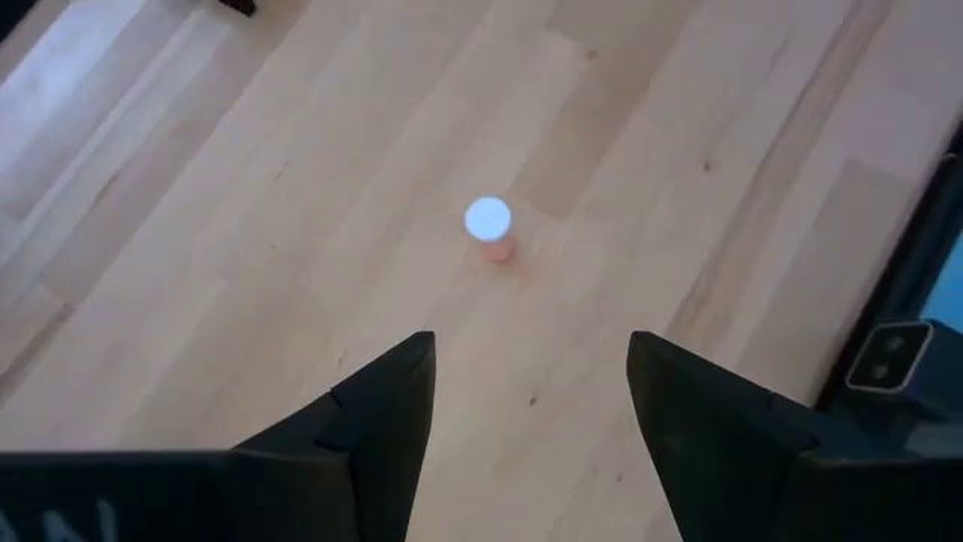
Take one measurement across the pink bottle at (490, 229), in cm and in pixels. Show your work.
True span ≈ 2.4 cm
Opposite edges: (469, 232), (511, 227)
Span in pixels = √((511 - 469)² + (232 - 227)²) = 42 px
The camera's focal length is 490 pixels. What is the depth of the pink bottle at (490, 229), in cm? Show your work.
Distance from the camera = focal length · true span / span in pixels = 490 · 2.4 / 42 = 28.0 cm
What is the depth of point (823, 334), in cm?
30.4
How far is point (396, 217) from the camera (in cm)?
35.6
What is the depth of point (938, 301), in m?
0.300
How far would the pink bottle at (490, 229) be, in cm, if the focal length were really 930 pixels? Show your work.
Distance from the camera = focal length · true span / span in pixels = 930 · 2.4 / 42 = 53.1 cm
